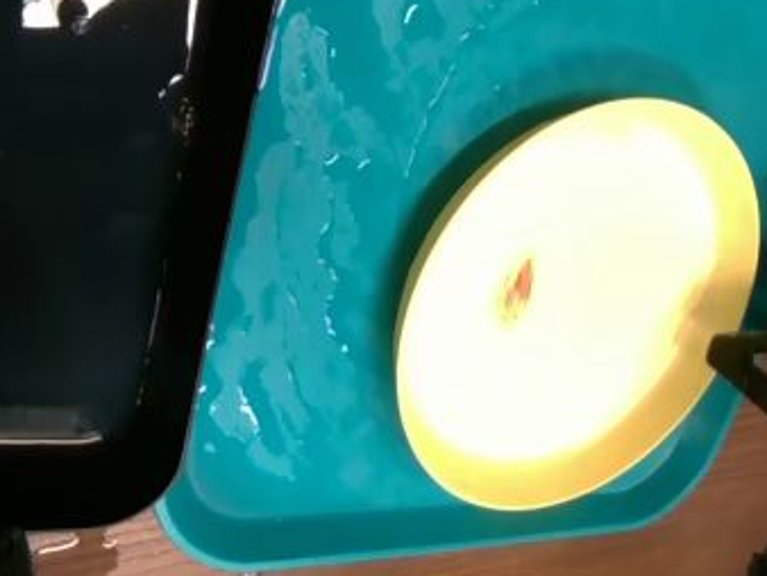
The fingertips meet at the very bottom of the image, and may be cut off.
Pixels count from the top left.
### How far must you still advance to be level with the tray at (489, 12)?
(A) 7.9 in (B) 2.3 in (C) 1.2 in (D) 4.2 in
(A)

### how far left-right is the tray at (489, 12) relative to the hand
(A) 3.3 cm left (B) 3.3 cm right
(B)

